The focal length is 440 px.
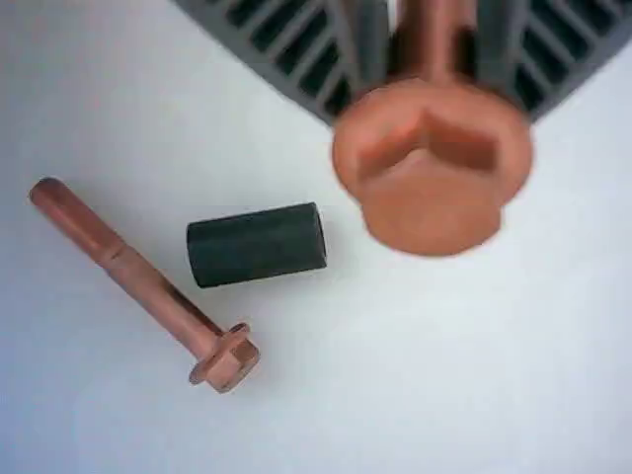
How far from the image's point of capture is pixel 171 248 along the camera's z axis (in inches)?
10.98

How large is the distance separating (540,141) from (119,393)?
11.92 inches

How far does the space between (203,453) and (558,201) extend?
0.267 metres

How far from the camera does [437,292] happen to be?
0.274 m

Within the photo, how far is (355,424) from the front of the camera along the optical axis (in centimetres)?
27.6

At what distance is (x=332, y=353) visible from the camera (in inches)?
10.88

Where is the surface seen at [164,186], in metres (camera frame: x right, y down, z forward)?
(-0.094, -0.032, 0.276)

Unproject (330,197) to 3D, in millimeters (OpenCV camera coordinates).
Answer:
(9, -25, 275)

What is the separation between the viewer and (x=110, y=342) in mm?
281

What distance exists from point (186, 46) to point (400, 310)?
20.9 cm

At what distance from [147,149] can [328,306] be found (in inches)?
5.83

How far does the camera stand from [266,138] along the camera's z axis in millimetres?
272

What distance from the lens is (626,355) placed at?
270 millimetres

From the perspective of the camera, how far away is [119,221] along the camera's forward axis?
279 millimetres

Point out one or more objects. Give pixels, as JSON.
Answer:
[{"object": "copper bolt", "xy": [433, 167]}]
